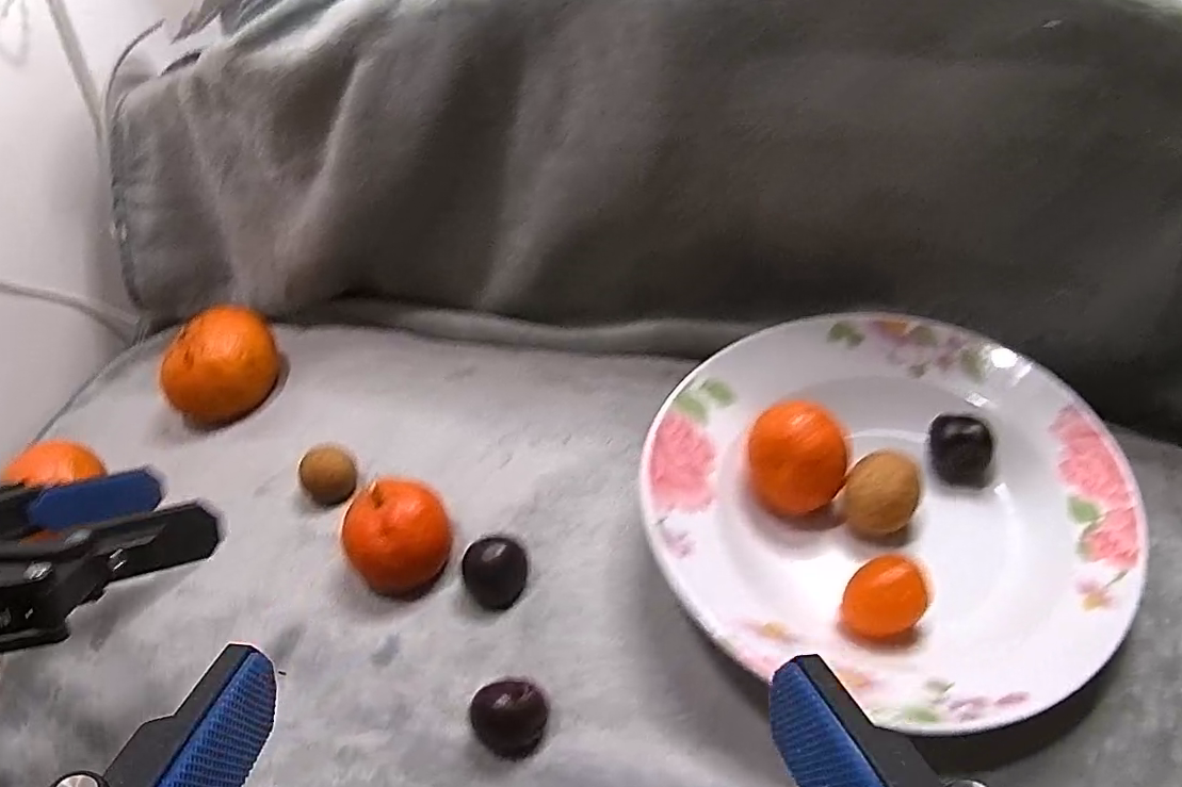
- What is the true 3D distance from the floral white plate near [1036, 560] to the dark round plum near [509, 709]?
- My estimate is 18 cm.
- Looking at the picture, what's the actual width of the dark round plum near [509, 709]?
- roughly 2 cm
